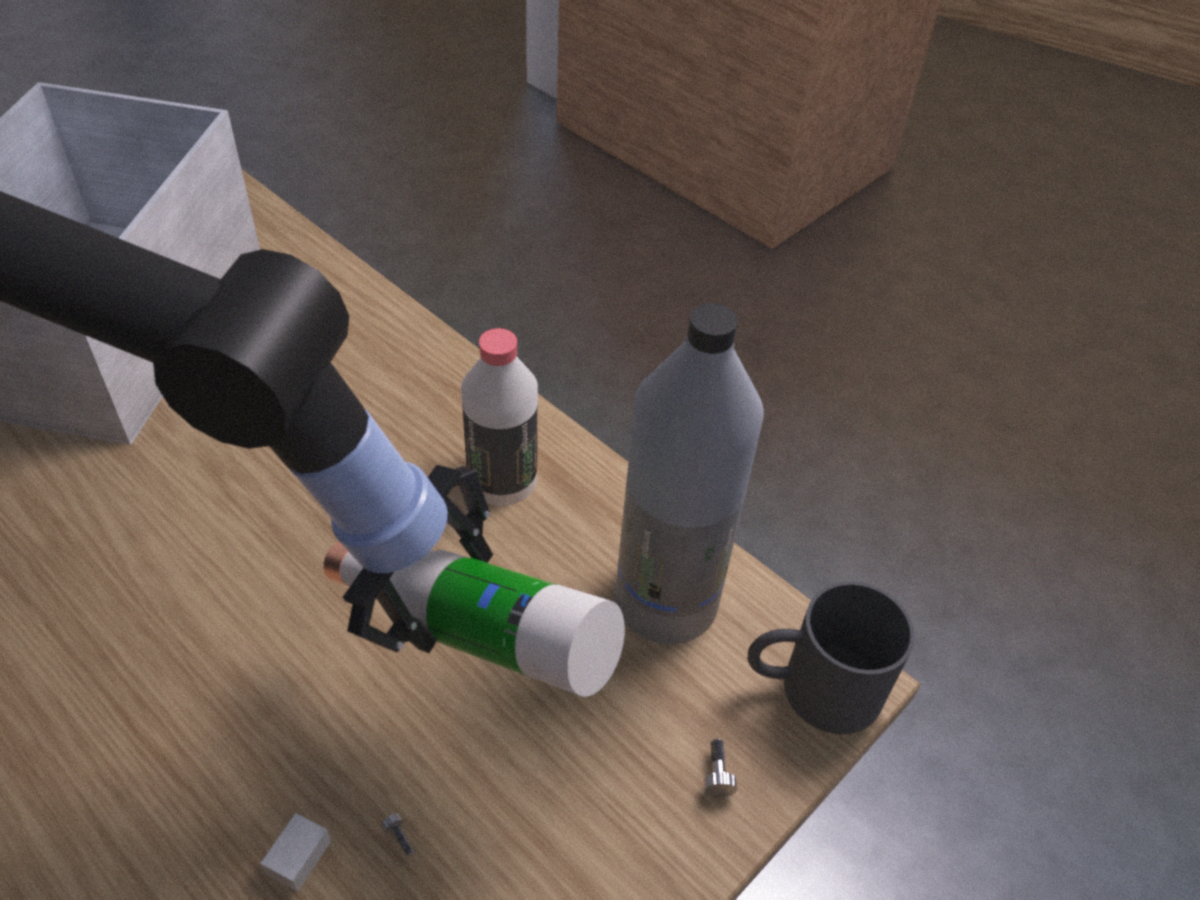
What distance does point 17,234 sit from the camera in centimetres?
53.1

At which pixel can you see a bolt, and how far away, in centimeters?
[395, 828], 74.9 centimeters

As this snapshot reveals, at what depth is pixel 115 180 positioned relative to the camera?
1.144 meters

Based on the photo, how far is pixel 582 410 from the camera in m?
2.027

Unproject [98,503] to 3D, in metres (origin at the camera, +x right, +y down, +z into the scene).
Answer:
(-0.440, 0.047, 0.938)

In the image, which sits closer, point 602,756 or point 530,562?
point 602,756

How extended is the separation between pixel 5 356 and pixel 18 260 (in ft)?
1.494

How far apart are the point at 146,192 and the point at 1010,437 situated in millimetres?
1567

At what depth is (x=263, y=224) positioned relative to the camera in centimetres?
121.3

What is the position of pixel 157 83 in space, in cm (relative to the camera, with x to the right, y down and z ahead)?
(-112.7, -93.3, 272.5)

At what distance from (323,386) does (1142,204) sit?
8.362 ft

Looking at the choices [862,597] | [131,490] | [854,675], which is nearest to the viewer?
[854,675]

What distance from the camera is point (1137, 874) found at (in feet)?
4.867

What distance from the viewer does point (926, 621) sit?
5.729ft

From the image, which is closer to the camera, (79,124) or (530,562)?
(530,562)

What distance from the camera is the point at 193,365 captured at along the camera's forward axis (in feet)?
1.678

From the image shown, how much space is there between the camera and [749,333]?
7.207ft

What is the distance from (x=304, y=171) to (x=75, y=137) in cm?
143.4
